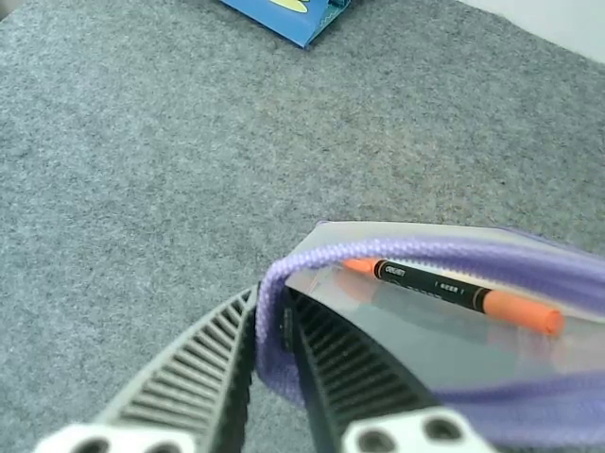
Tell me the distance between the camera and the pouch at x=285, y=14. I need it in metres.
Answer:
0.369
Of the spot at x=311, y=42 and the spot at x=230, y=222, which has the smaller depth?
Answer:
spot at x=230, y=222
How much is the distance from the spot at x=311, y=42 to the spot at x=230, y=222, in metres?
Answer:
0.190
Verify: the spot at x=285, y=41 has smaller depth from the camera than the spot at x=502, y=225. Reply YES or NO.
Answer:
NO
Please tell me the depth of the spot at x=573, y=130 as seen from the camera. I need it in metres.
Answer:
0.362
